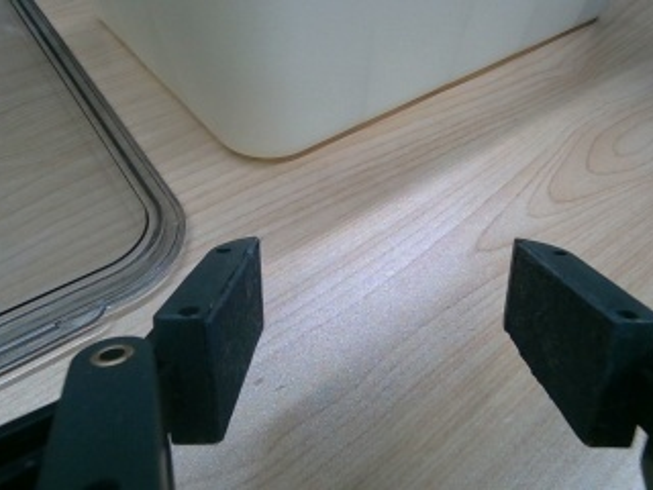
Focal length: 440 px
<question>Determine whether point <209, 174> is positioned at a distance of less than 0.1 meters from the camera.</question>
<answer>Nope</answer>
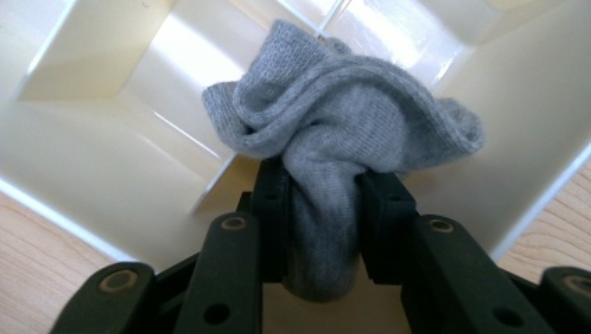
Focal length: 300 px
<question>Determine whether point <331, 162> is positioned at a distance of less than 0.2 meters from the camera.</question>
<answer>Yep</answer>
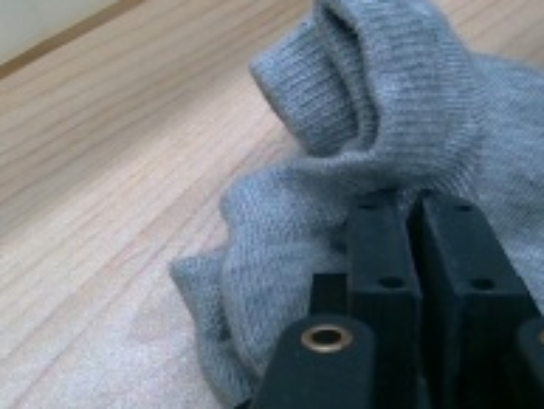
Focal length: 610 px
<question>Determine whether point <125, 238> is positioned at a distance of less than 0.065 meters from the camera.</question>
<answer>Nope</answer>
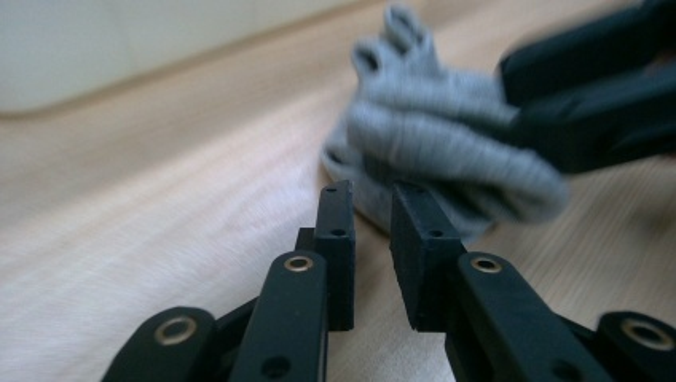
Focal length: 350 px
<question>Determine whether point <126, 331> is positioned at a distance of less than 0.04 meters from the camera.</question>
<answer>Nope</answer>
